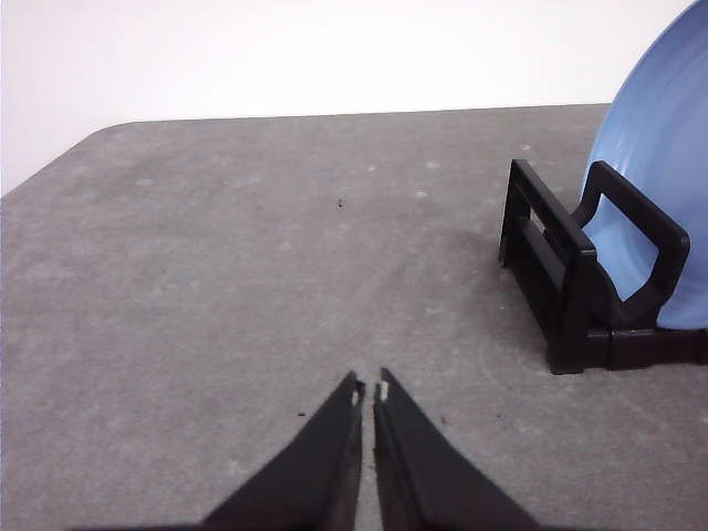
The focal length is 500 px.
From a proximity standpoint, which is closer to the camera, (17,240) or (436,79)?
(17,240)

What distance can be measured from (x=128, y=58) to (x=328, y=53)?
0.263m

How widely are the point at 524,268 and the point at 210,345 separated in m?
0.208

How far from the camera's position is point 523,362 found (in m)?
0.287

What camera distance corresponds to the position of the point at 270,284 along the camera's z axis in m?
0.362

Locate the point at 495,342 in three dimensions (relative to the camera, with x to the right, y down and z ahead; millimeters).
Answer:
(76, 47, 302)

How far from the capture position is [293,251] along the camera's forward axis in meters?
0.399

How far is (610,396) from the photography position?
0.263m

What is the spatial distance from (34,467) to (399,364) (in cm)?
18.9

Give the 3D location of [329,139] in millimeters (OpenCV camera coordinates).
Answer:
(-48, -154, 619)

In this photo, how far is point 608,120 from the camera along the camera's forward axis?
1.184ft

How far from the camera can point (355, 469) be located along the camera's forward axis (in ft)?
0.311

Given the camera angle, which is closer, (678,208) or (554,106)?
(678,208)

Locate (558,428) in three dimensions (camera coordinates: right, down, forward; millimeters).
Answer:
(93, 81, 248)

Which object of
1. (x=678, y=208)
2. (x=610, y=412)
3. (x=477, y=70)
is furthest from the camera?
(x=477, y=70)

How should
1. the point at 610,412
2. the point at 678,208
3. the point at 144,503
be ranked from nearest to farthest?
the point at 144,503 < the point at 610,412 < the point at 678,208

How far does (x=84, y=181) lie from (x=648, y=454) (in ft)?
1.831

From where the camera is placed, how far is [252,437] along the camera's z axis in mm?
251

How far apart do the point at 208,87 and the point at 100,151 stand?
16.4cm

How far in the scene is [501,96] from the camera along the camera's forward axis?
68.8 cm

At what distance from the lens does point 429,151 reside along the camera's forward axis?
0.570 meters

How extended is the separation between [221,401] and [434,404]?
11.4 cm
